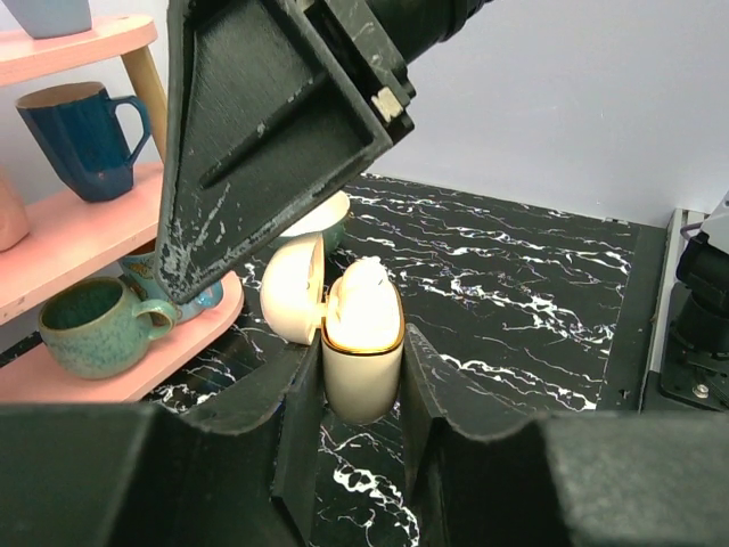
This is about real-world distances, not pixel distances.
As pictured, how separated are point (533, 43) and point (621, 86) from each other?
0.149m

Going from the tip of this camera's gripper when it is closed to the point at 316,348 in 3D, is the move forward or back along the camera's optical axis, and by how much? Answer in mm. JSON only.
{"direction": "back", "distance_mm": 33}

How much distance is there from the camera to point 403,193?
2.799ft

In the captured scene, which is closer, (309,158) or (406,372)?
(406,372)

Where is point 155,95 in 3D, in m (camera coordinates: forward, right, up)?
(0.484, -0.231, 0.201)

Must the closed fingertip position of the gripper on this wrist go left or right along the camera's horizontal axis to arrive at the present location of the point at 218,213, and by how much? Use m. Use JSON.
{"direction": "left", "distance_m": 0.041}

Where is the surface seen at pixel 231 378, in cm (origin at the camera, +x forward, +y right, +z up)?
(53.5, -16.2, -12.2)

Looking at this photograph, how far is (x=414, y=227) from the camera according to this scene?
2.495ft

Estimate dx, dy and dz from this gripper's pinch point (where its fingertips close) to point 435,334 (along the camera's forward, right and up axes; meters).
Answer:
(0.415, 0.090, -0.053)

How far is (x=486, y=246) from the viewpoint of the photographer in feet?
2.295

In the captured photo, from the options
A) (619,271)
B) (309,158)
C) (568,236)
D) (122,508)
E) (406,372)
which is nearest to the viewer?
(122,508)

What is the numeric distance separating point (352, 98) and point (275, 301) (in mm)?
55

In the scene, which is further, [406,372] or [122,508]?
[406,372]

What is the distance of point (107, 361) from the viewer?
48.6cm

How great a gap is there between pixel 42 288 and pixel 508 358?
0.481 meters

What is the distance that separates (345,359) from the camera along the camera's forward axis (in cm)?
11.2

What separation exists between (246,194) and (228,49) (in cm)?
3.8

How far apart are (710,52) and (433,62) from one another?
1.321 ft

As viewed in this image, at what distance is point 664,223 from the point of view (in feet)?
2.469

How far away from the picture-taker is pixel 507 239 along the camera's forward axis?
709 millimetres

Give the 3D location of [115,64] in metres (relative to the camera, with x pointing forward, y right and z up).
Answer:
(0.625, -0.357, 0.304)

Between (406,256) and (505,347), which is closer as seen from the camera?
(505,347)

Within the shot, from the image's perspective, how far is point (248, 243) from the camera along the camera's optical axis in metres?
0.128

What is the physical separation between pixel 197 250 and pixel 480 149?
796 millimetres

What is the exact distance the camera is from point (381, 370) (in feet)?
0.373

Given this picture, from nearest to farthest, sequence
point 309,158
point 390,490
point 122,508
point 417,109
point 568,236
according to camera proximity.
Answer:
point 122,508 < point 309,158 < point 390,490 < point 568,236 < point 417,109

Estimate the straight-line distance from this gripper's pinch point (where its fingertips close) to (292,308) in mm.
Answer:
45
